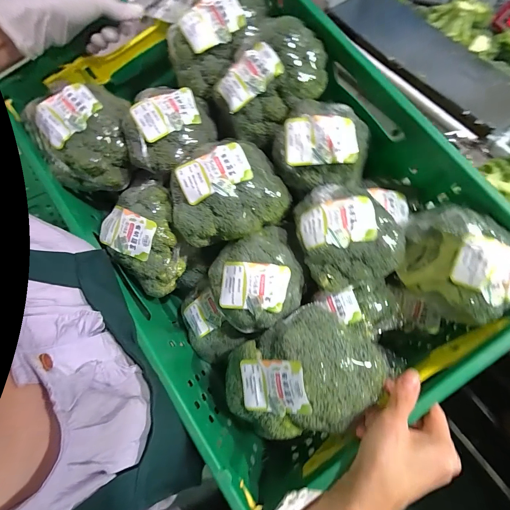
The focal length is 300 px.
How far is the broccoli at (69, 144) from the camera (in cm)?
38.1
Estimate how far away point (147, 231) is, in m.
0.326
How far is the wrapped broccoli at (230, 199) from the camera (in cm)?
34.3
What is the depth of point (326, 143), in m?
0.319
